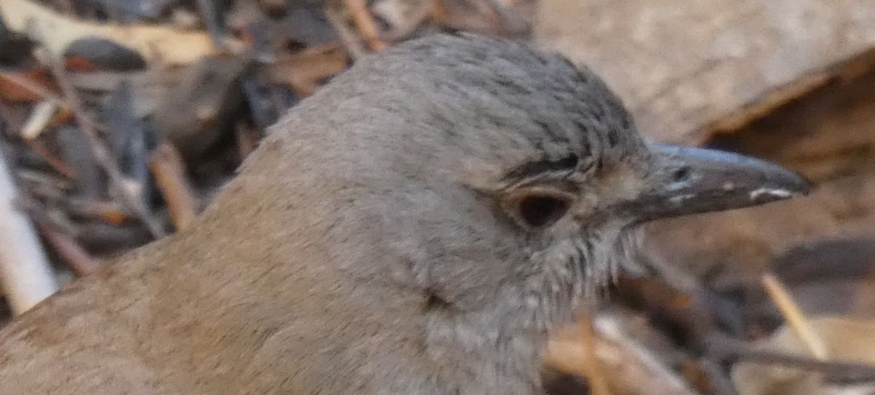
[INFO] distance from camera to the twig at (104, 154): 19.9 centimeters
